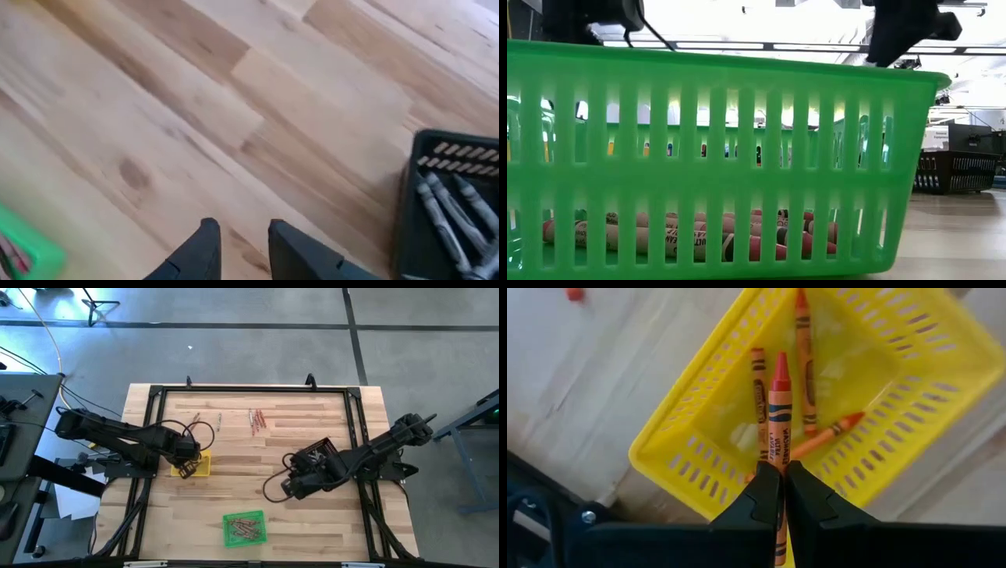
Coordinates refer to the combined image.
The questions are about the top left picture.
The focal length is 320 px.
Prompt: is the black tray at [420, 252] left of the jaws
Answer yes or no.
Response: no

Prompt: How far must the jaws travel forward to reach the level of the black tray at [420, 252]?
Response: 0.106 meters

